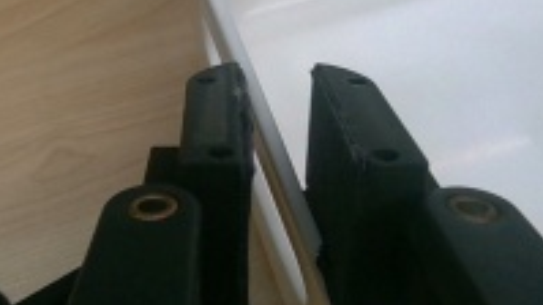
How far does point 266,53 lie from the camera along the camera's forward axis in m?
0.219

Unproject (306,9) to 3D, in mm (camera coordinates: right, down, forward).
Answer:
(13, -56, 229)

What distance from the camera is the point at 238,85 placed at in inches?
3.89

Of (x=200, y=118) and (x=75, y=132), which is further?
(x=75, y=132)

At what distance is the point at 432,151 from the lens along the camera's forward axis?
0.206 m

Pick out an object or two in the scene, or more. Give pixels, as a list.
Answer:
- tub wall (230, 17)

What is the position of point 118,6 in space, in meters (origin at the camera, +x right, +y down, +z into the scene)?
(-0.062, -0.059, 0.230)

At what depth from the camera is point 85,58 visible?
21.8cm

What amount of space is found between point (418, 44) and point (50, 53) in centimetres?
14.0

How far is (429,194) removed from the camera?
0.255 feet

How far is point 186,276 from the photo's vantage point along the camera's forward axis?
0.206ft

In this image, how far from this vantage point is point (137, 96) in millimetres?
211

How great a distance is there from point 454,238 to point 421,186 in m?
0.011

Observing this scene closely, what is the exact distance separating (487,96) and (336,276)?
15.0 centimetres

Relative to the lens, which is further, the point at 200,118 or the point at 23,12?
the point at 23,12

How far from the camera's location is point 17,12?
8.96 inches

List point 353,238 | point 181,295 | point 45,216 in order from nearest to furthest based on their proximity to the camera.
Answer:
point 181,295 → point 353,238 → point 45,216
